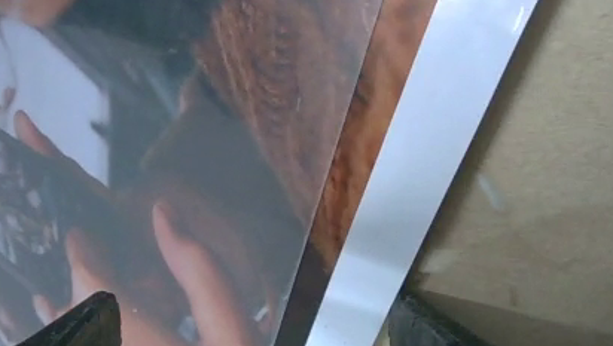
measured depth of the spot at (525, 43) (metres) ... 0.12
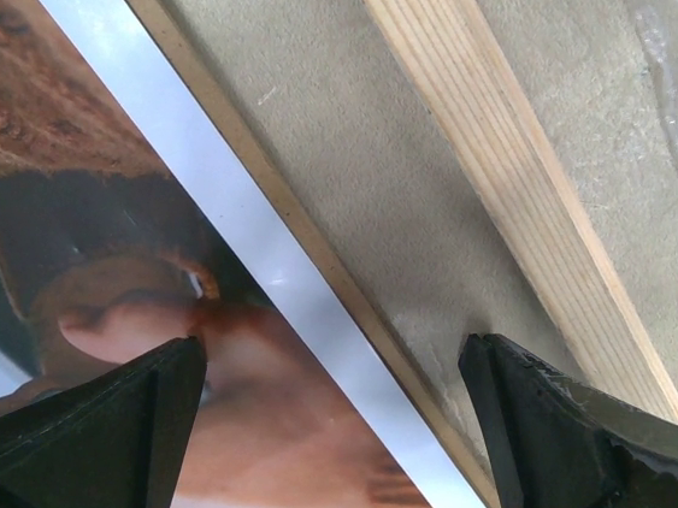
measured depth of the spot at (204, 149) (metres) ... 0.13
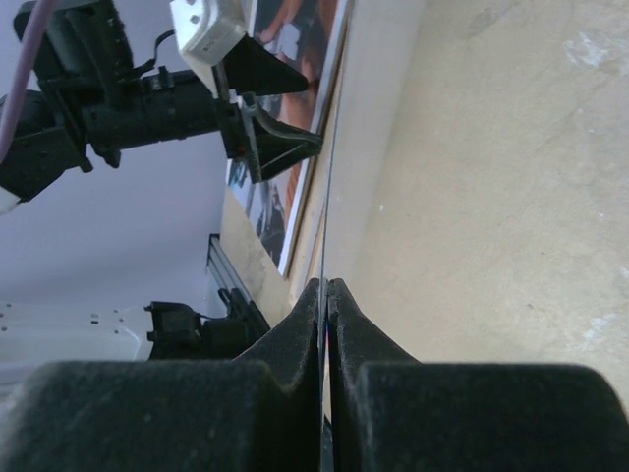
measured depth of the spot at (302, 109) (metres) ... 0.48
